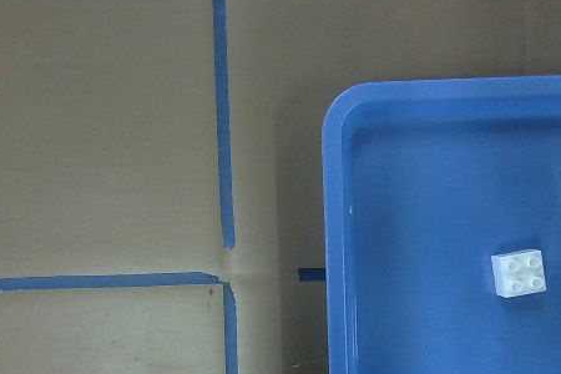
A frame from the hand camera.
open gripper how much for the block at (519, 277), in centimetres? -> 4 centimetres
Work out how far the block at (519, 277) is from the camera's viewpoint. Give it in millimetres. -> 446 millimetres
